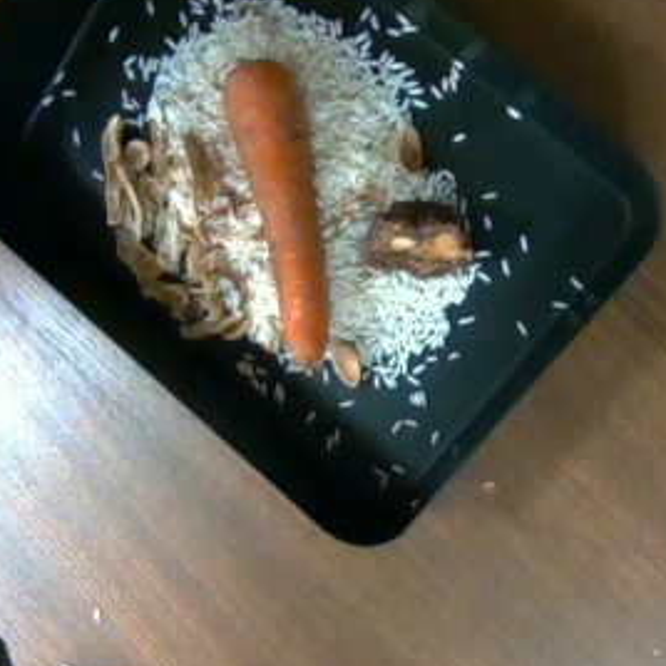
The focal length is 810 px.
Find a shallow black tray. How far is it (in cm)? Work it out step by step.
Location: (63, 31)
Endpoints: (121, 345), (426, 1)
Size in the image = sqrt((426 - 121)**2 + (345 - 1)**2) = 460 px
Real size ~ 19.4 cm
Distance = focal length * real size / size in the image = 810 * 19.4 / 460 = 34.2 cm
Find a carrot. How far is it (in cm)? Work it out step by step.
Location: (262, 100)
Endpoints: (255, 61), (315, 361)
Size in the image = sqrt((315 - 255)**2 + (361 - 61)**2) = 306 px
Real size ~ 12.2 cm
Distance = focal length * real size / size in the image = 810 * 12.2 / 306 = 32.3 cm
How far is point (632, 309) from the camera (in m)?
0.327
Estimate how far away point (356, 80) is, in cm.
33.2
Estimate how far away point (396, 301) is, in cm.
34.4
